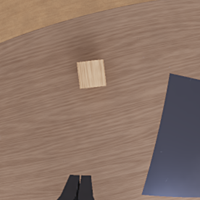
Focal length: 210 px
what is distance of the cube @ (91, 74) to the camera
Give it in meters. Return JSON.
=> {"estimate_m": 0.293}
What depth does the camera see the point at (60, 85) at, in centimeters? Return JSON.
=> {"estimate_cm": 33.4}
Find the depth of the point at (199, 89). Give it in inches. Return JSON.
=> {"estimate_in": 13.0}
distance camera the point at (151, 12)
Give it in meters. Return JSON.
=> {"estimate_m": 0.316}
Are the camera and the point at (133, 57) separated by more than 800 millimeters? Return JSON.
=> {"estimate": false}
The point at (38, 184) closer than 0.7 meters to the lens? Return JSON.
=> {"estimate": true}
